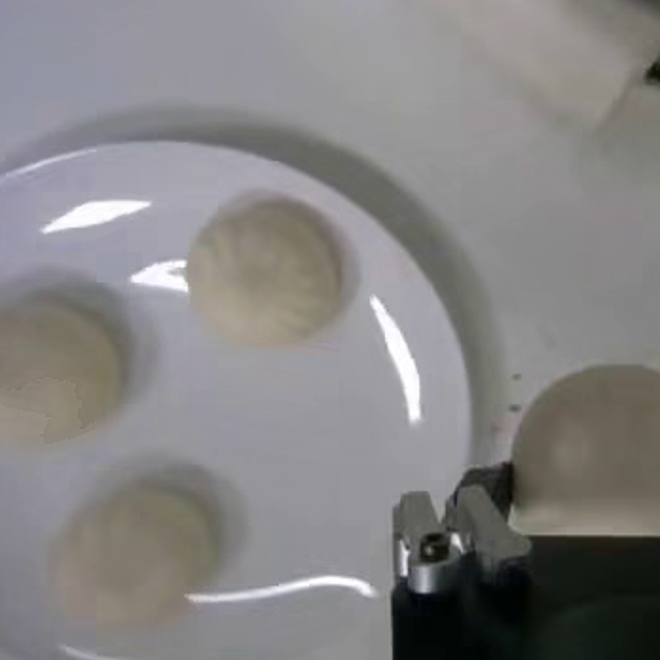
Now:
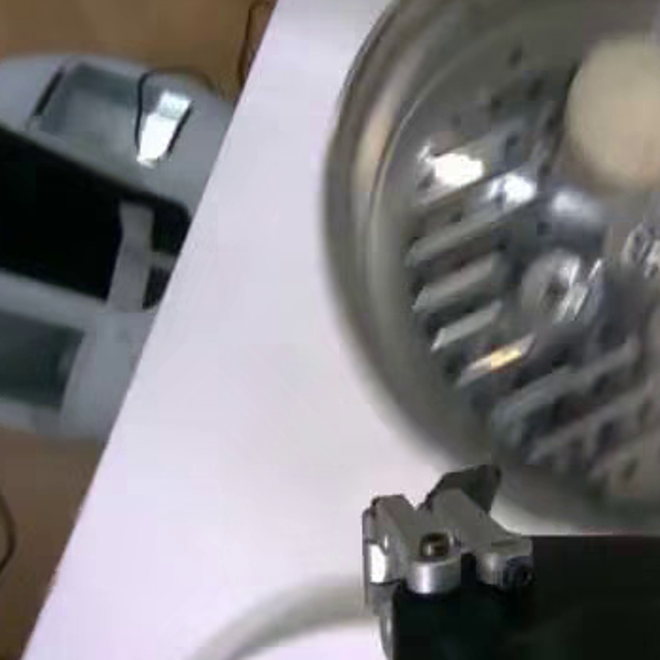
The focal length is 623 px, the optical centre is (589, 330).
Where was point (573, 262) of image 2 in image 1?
out of view
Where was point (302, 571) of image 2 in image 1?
[194, 98]
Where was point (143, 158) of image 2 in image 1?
out of view
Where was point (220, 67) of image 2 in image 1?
out of view
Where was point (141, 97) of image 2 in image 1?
out of view
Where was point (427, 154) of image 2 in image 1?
out of view
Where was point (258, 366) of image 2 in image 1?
out of view
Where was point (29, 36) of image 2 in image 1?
out of view
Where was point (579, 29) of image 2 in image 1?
out of view
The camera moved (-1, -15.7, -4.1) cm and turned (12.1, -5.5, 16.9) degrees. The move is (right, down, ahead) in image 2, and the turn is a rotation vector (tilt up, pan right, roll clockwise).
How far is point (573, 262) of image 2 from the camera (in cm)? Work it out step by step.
In image 1: out of view, so can't triangulate
Depth ~ 34.2 cm
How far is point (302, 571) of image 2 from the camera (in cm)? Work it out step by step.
In image 1: (194, 98)
Lens distortion: small
Corrected for the turn = (194, 98) rotated by (-12.1, 5.5, -16.9) degrees = (257, 349)
Parallax in y = 349 - 571 = -222 px
Pixels from centre = 349 - 330 = 19 px
Depth = (focal length * move down - pixels from centre * move ahead) / parallax = (623 * (-15.7) - 19 * (-4.1)) / (-222) = (-9781.1 - (-77.9)) / (-222) = -9703.2 / (-222) = 43.7 cm
